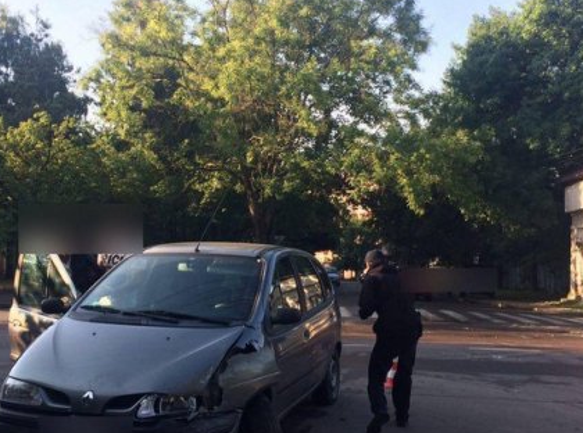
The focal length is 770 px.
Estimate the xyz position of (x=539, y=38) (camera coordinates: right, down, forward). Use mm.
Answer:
(11008, -7912, 34943)

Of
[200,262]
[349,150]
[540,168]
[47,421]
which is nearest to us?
[47,421]

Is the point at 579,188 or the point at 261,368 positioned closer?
the point at 261,368

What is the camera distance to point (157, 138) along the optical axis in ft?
89.5

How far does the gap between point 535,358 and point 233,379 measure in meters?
8.87

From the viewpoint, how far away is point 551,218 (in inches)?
1367

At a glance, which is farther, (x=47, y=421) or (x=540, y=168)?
(x=540, y=168)

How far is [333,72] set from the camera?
964 inches

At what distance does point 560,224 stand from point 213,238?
17.4m

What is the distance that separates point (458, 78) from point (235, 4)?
13.5 m

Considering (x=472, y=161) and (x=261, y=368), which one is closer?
(x=261, y=368)

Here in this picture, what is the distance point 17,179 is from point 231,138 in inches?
332

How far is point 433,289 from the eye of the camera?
1729 cm

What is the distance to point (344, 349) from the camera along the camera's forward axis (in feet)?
43.4

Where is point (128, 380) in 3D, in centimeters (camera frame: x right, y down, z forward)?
(-103, 104, 484)

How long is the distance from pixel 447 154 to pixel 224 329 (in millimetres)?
20742

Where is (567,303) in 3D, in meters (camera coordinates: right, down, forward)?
(11.62, 3.67, 32.70)

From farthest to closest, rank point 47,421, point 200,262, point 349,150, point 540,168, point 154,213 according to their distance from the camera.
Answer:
point 540,168 > point 154,213 > point 349,150 > point 200,262 > point 47,421

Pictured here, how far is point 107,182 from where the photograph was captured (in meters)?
26.5

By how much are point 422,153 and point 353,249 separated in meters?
12.3

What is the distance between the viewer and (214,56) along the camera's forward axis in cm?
2578

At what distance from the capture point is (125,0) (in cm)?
2912

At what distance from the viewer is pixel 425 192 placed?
2533 cm
